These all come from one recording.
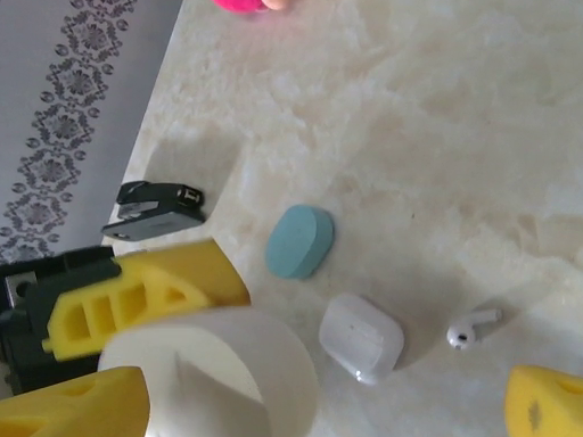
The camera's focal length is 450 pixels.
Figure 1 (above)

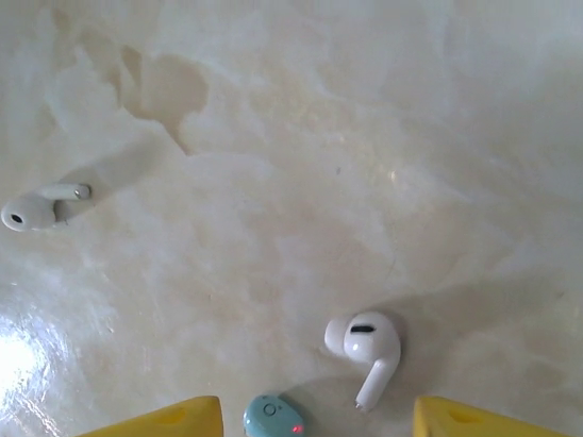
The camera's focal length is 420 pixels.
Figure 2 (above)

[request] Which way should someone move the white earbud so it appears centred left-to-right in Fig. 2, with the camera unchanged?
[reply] Right
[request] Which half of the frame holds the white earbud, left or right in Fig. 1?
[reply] Right
